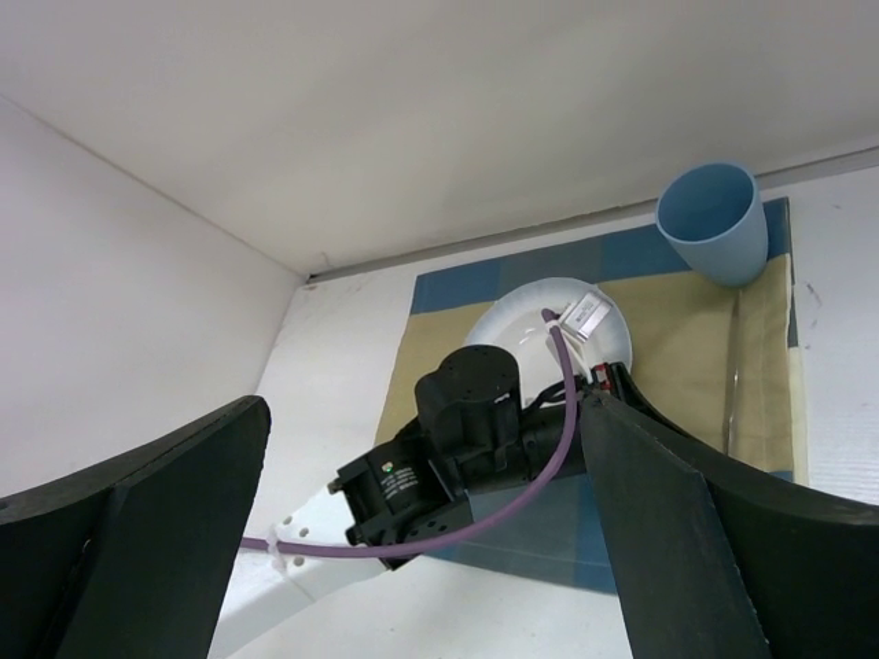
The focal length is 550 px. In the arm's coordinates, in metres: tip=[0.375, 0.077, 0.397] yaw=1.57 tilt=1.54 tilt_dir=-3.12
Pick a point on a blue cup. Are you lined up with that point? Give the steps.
Blue cup: pixel (709, 212)
Where the gripper would land if it went straight down: (754, 612)
Gap right in the picture ≈ 0.081 m, after correcting for the viewing angle (in raw pixels, the point is left of the landing spot)
Gap up in the picture ≈ 0.299 m
Picture right, in the arm's axes = (cos(yaw), sin(yaw)) = (cos(1.57), sin(1.57)) = (0.001, 1.000)
Picture up, in the arm's axes = (-sin(yaw), cos(yaw)) = (-1.000, 0.001)
Move = gap right × picture right + gap up × picture up = 0.081 × (0.001, 1.000) + 0.299 × (-1.000, 0.001) = (-0.299, 0.081) m
Goal = tip + move = (0.375, 0.077) + (-0.299, 0.081) = (0.076, 0.158) m
Distance to move = √((-0.299)² + 0.081²) = 0.310 m
Lined up (within 0.02 m)? 0.310 ≥ 0.02, so no
